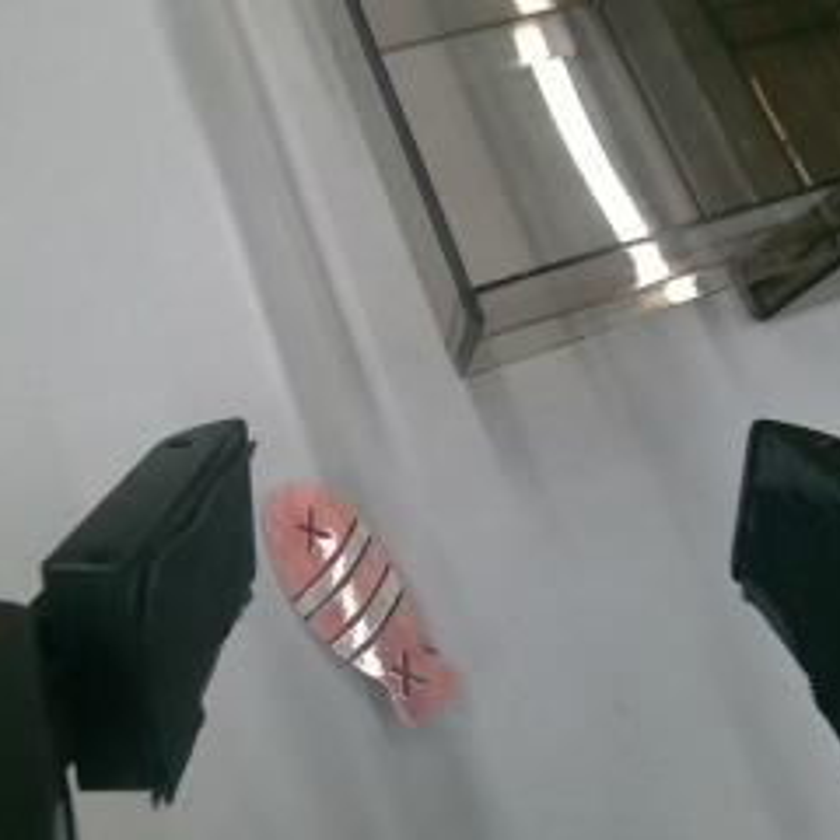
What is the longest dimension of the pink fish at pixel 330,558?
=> 5.6 centimetres
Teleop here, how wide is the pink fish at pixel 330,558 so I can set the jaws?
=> 2.1 centimetres
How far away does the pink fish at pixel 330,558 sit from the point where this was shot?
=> 16.1 centimetres
